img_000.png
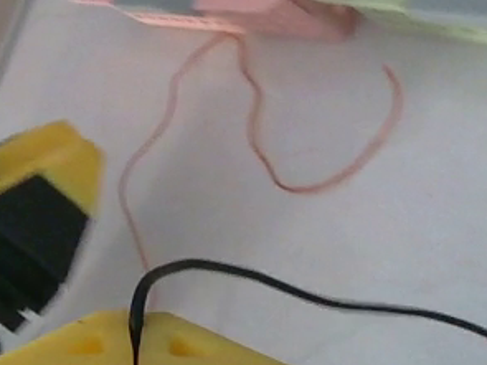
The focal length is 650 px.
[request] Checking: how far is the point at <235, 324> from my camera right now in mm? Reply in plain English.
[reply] 415 mm, roughly.
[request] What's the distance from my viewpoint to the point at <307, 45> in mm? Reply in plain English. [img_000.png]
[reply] 428 mm, roughly.
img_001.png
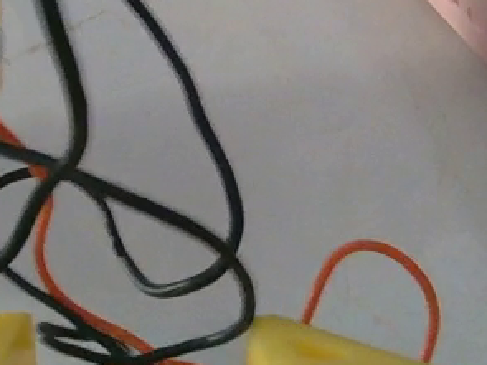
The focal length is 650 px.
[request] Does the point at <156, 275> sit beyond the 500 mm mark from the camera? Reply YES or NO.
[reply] NO
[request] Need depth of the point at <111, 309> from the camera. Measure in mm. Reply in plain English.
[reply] About 221 mm.
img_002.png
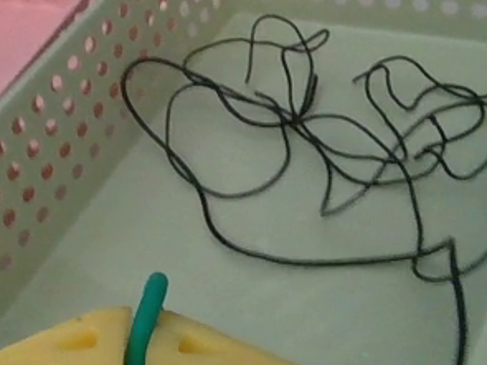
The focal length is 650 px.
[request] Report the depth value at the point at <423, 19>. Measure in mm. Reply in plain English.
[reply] Its depth is about 357 mm.
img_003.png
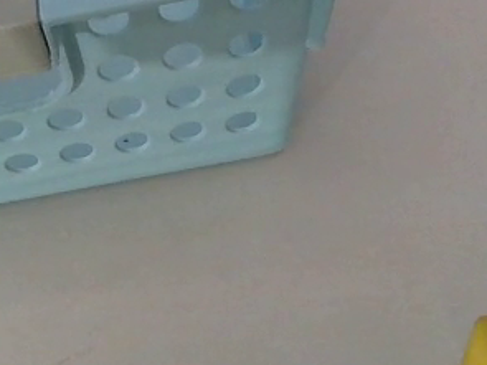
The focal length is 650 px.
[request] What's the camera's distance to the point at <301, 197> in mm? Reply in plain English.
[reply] Estimated at 185 mm.
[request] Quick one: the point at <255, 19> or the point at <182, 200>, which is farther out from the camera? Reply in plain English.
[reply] The point at <182, 200>, by depth.
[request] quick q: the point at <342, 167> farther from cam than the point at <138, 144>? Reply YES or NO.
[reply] YES
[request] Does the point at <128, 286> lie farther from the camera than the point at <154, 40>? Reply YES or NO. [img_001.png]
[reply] NO
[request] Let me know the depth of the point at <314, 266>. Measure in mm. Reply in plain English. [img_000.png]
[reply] The point at <314, 266> sits about 392 mm away.
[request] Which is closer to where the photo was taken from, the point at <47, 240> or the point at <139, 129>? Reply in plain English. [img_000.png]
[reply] The point at <47, 240> is in front.
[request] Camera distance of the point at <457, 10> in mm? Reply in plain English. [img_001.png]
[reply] The camera is 230 mm from the point at <457, 10>.
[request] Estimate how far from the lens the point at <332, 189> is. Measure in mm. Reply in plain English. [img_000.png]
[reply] 396 mm.
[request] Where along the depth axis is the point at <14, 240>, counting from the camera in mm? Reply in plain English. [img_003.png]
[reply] Maybe 175 mm.
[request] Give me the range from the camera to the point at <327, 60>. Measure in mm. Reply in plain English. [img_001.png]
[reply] 259 mm, roughly.
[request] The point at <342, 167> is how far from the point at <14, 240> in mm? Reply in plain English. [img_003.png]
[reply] Around 94 mm.
